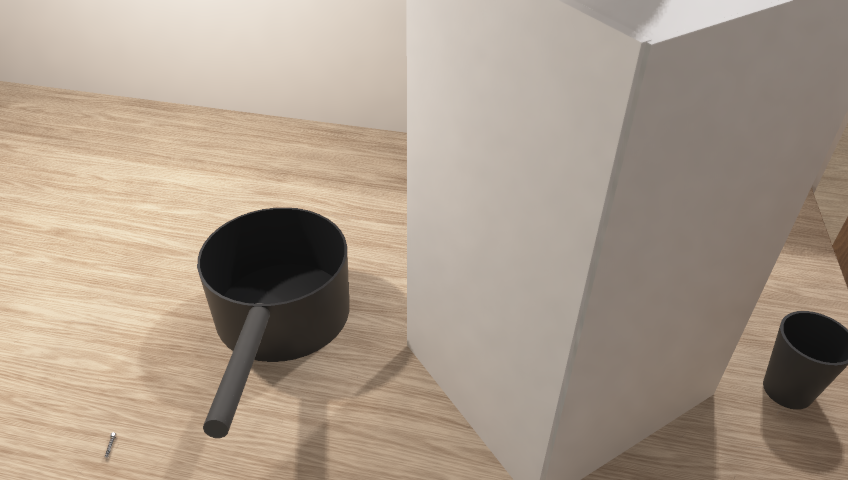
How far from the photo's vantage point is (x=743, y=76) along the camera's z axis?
42.5 centimetres

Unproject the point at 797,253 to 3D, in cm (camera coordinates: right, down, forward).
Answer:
(51.5, 1.9, 95.2)

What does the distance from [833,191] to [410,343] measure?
2.311m

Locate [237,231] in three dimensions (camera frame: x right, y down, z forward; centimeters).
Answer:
(-23.0, -1.0, 85.1)

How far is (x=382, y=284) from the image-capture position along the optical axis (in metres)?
0.894

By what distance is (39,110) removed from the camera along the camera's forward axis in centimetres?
121.1

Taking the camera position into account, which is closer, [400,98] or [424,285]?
[424,285]

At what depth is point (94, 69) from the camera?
4.025ft

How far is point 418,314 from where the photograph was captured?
75.2 cm

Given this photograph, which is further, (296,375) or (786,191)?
(296,375)

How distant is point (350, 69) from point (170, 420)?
0.624 meters

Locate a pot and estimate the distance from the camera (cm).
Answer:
(271,274), 89.9 cm

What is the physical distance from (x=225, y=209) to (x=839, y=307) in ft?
2.743

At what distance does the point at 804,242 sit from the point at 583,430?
1.816 ft

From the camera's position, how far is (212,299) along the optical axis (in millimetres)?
759

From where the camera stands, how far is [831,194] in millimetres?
2512

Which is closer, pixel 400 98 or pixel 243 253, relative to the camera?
pixel 243 253

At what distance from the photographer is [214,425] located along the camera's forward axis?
0.590 metres
